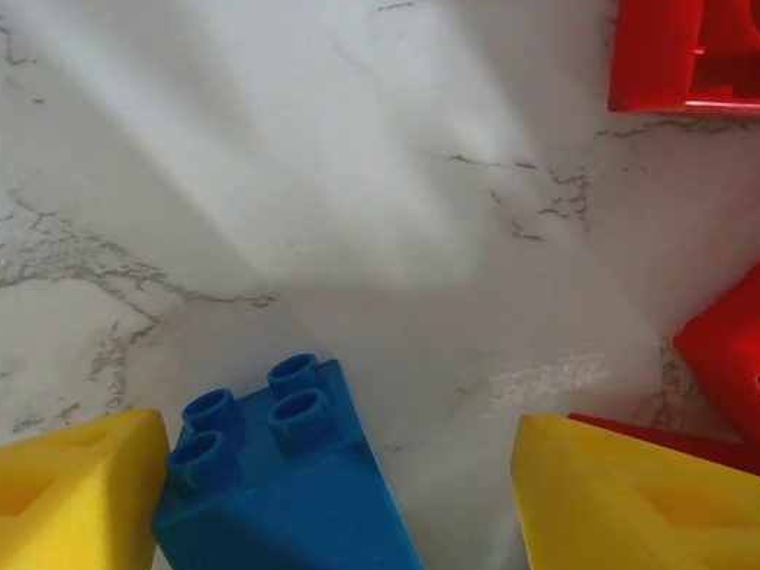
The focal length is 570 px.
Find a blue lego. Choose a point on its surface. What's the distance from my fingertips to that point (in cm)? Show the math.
Where the fingertips would meet: at (341, 441), depth ≈ 9.5 cm
Blue lego: at (277, 521), depth ≈ 7.9 cm
Forward = object depth - fingertip depth = 7.9 - 9.5 = -1.6 cm
Right of the fingertips ≈ -0.9 cm
Down from the fingertips ≈ 0.6 cm
Straight-line distance = sqrt(forward^2 + right^2 + down^2) = sqrt((-1.6)^2 + (-0.9)^2 + 0.6^2) = 1.9 cm
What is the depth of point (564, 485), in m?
0.07
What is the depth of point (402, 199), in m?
0.10
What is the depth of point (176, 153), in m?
0.10
